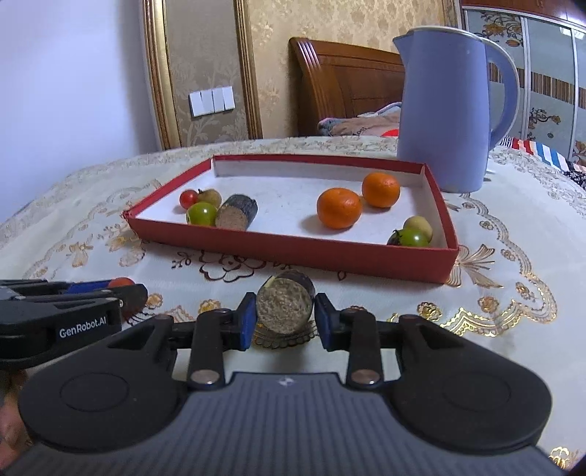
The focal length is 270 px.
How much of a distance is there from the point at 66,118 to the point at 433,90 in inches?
42.12

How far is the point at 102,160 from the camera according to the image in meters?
0.829

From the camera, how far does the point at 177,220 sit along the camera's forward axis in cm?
31.2

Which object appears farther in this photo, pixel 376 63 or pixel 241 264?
pixel 376 63

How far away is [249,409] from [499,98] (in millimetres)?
3814

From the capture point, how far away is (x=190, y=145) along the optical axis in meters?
0.950

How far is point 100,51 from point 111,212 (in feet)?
2.594

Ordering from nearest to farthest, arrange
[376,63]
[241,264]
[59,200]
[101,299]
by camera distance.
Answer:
1. [101,299]
2. [241,264]
3. [59,200]
4. [376,63]

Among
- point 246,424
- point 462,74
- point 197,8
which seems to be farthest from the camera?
point 197,8

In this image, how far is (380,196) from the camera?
0.920ft

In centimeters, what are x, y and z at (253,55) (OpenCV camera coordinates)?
(-13.3, -75.0, 98.1)

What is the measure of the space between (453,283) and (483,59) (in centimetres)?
32.1

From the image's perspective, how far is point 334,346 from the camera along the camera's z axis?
9.5 centimetres

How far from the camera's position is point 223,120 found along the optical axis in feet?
3.245

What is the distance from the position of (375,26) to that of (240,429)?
6.383 ft

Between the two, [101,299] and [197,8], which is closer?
[101,299]

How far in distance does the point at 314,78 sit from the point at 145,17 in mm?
762

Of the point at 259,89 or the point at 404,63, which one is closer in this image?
the point at 404,63

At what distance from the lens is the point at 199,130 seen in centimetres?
94.5

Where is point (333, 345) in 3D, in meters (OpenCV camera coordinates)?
(0.018, 0.043, 0.095)

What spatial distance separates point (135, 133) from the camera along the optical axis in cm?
87.7

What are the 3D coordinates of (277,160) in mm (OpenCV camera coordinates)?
(-11, -103, 388)

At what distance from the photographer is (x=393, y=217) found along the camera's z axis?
0.916 feet
